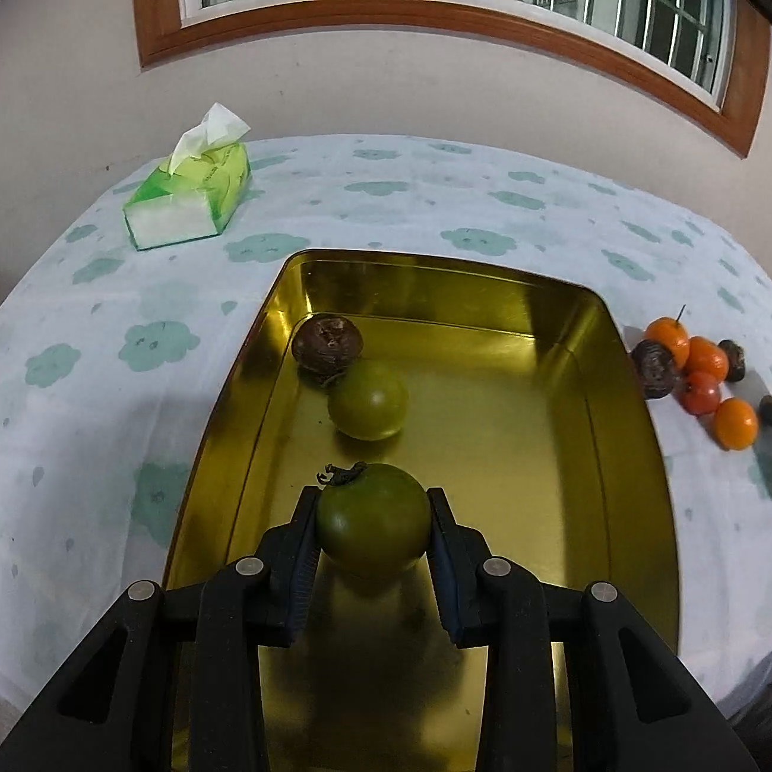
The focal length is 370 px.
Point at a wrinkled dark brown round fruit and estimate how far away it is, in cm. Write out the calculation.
Location: (326, 343)
Endpoints: (301, 371), (349, 320)
Size in pixels = sqrt((349 - 301)^2 + (371 - 320)^2) = 70 px
Real size: about 3.6 cm
Distance = focal length * real size / size in pixels = 370 * 3.6 / 70 = 19.0 cm
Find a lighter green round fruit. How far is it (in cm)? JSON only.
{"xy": [368, 401], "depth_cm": 15.3}
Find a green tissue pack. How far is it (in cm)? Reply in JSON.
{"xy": [190, 190], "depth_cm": 24.4}
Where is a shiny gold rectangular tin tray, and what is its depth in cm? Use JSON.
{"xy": [628, 452], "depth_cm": 13.7}
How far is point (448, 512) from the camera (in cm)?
10.3
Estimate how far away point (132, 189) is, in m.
0.389
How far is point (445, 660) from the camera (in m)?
0.117
